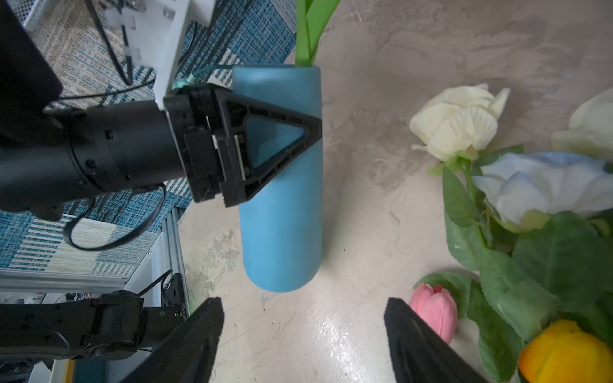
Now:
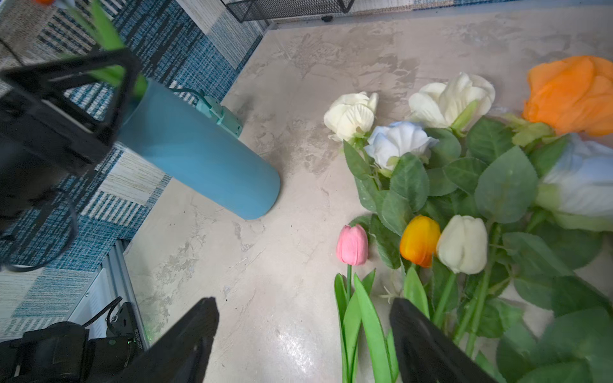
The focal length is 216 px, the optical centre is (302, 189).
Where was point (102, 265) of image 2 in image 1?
[161, 228]
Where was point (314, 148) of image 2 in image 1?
[384, 152]
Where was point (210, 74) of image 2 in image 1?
[266, 40]
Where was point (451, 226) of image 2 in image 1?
out of view
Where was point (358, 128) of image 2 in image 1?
[469, 147]
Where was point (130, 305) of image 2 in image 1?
[179, 276]
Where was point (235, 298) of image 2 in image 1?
[273, 311]
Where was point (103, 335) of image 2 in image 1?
[158, 300]
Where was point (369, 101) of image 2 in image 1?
[493, 101]
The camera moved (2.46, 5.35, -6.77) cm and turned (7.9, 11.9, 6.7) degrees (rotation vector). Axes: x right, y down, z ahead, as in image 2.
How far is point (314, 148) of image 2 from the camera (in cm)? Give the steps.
In image 1: (384, 152)
Lens distortion: small
With the camera's turn undone = (384, 152) rotated by (-7.9, -11.9, -6.7) degrees = (332, 177)
Parallax in y = 177 - 148 = 29 px
Pixels from centre = 177 - 189 = -12 px
Depth = (focal length * move down - pixels from centre * move ahead) / parallax = (216 * 5.35 - (-12) * (-6.77)) / 29 = (1155.6 - 81.24) / 29 = 1074.36 / 29 = 37.0 cm
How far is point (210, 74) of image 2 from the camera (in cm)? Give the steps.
In image 1: (266, 40)
Lens distortion: small, but non-square pixels can throw off triangulation
Depth by eye: about 62.6 cm
